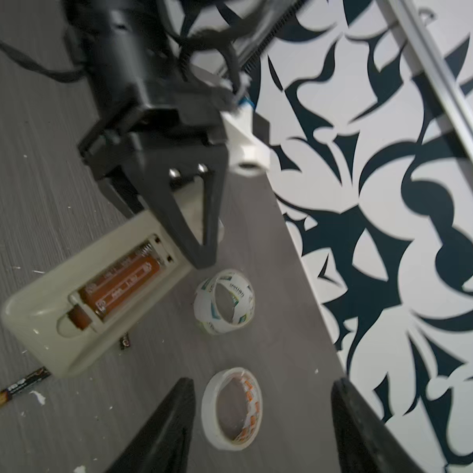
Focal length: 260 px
Using a heat-style depth colormap where near is light and far is dark, would the remote control @ column 42, row 328 or the batteries @ column 19, row 389 be the darker patch? Answer the remote control @ column 42, row 328 or the batteries @ column 19, row 389.
Options: the remote control | the batteries

the batteries

If you kept only the pixel columns with index above width / 2, would the remote control @ column 42, row 328 still be visible?
Options: no | yes

no

Suppose a cable pulls the remote control @ column 42, row 328 and the batteries @ column 19, row 389 toward the lens at the same speed. Does the batteries @ column 19, row 389 arrive first?
Options: yes | no

no

Which way should the batteries @ column 19, row 389 slide to get closer to the centre of the photo, right or left?
Options: left | right

right

To approach the remote control @ column 42, row 328 from its side facing away from the gripper, should you come in from the left or right, in the camera's view?
Options: right | left

left

